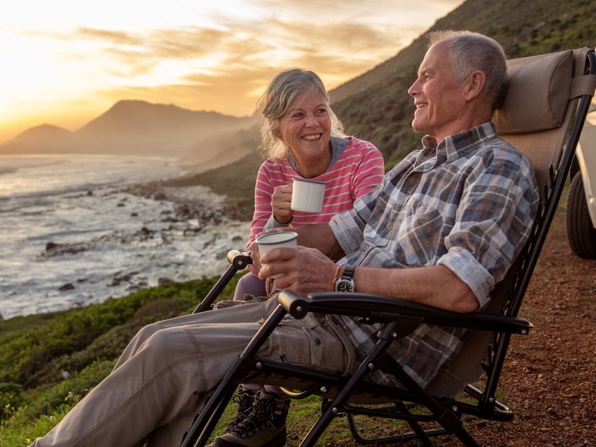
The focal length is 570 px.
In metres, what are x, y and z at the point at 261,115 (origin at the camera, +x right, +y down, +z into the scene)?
(-0.23, -0.66, 3.47)

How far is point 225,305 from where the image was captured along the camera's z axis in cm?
271

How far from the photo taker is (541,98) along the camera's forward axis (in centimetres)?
246

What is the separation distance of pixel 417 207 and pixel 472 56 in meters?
0.72

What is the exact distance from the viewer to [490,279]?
6.45 ft

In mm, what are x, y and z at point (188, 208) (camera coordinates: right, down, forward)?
(-5293, -704, 27482)

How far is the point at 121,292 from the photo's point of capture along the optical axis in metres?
13.3

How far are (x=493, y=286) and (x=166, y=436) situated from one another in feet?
4.13

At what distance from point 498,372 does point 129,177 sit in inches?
2579

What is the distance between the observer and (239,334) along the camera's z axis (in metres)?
2.11

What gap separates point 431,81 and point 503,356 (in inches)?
48.5

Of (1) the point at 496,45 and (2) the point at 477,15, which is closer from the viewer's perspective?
(1) the point at 496,45

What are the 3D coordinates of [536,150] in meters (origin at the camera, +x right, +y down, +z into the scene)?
(1.06, -0.32, 2.50)

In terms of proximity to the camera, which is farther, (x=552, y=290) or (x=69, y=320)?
(x=69, y=320)

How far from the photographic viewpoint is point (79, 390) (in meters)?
5.69

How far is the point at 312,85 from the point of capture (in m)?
3.25

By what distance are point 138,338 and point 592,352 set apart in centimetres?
303

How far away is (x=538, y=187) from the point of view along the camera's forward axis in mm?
2352

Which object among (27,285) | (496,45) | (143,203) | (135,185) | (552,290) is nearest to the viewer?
(496,45)

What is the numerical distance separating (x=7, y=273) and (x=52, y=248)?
2.87 metres

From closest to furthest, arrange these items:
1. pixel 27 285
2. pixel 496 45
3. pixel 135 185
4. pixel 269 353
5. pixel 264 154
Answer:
pixel 269 353 < pixel 496 45 < pixel 264 154 < pixel 27 285 < pixel 135 185

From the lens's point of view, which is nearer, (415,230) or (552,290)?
(415,230)

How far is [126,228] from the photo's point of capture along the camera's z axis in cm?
2305
